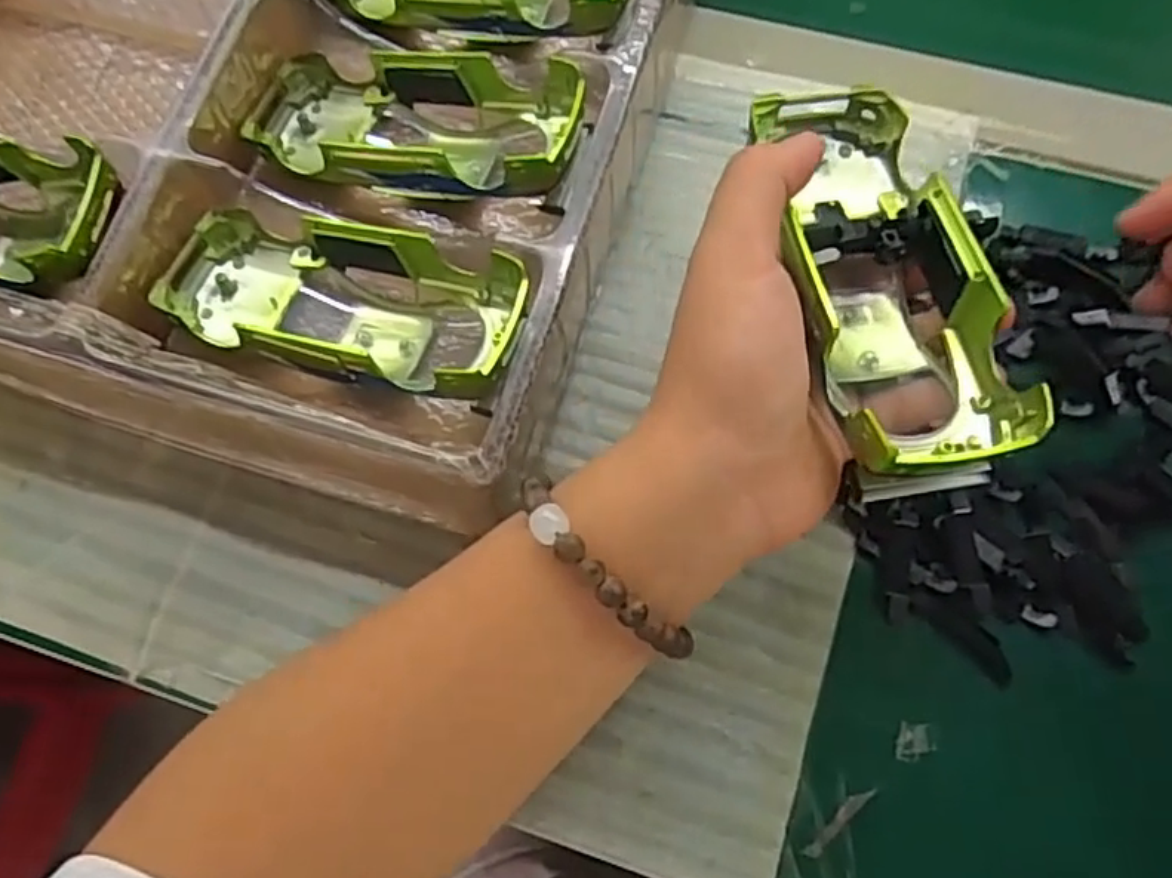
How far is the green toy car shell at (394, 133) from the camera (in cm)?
32.9
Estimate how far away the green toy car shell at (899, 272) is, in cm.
26.7
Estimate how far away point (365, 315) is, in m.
0.280
